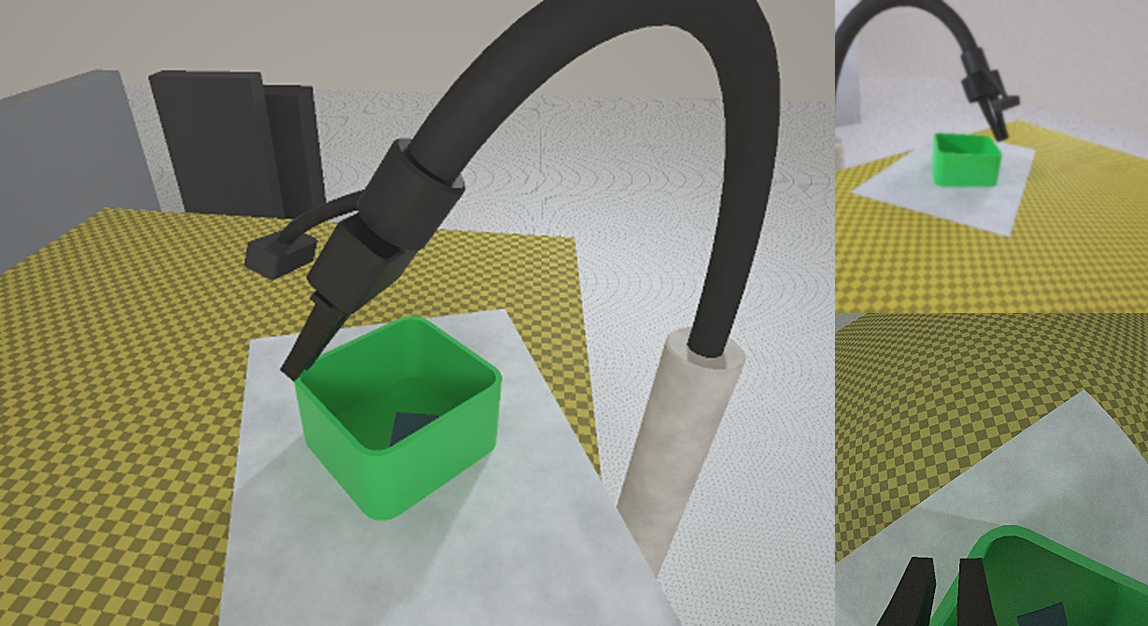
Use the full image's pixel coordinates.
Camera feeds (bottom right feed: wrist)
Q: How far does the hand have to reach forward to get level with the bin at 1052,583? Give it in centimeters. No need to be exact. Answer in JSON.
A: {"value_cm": 6}
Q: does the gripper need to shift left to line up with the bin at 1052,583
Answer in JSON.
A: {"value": false}
